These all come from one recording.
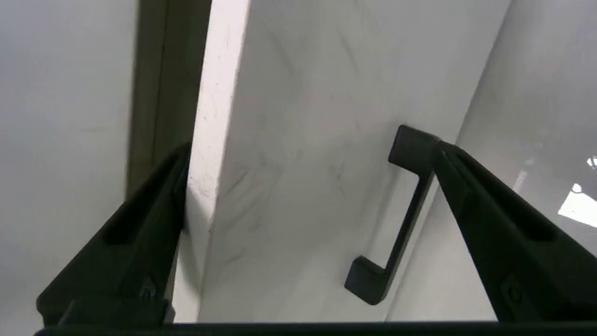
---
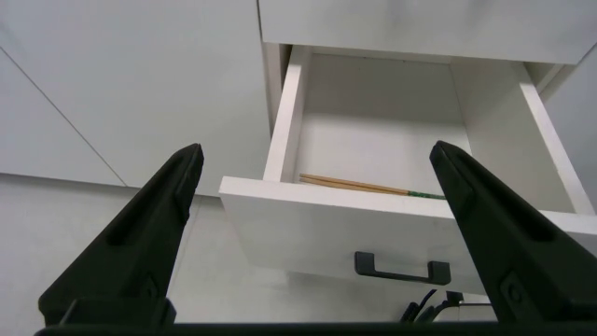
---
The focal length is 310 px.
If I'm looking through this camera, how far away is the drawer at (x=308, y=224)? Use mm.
about 345 mm
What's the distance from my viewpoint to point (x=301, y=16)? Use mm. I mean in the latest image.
about 322 mm
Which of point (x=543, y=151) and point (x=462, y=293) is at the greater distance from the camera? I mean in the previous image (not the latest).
point (x=462, y=293)
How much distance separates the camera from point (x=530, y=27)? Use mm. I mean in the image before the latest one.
about 197 mm
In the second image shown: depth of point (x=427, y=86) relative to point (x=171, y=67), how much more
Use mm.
about 255 mm
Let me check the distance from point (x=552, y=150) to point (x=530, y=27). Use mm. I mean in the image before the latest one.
about 83 mm
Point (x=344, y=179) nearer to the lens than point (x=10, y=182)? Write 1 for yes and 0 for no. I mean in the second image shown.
1
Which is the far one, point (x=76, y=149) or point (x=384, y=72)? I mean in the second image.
point (x=384, y=72)
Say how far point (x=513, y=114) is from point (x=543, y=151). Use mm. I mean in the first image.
about 31 mm
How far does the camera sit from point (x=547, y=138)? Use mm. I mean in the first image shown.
about 197 mm
